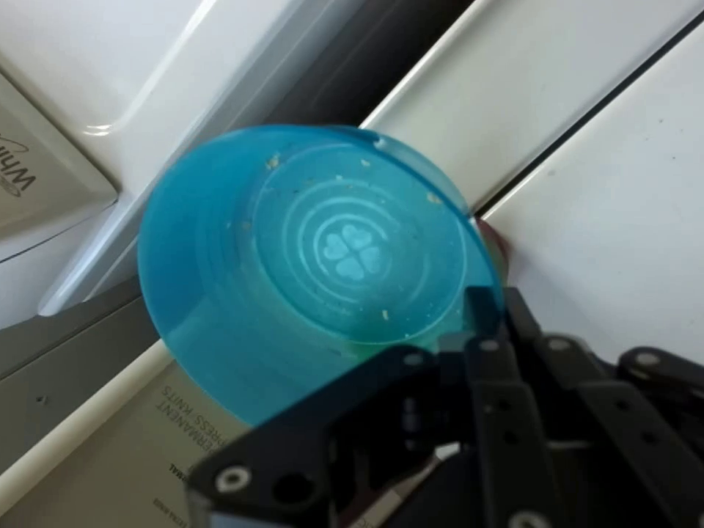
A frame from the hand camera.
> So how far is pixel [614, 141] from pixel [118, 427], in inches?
12.1in
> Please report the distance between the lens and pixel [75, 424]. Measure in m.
0.290m
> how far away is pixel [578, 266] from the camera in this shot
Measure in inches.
11.9in
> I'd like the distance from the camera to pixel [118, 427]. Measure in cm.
30.3cm
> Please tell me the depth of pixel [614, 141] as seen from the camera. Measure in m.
0.276m
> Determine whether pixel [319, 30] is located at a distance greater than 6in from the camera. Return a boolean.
true
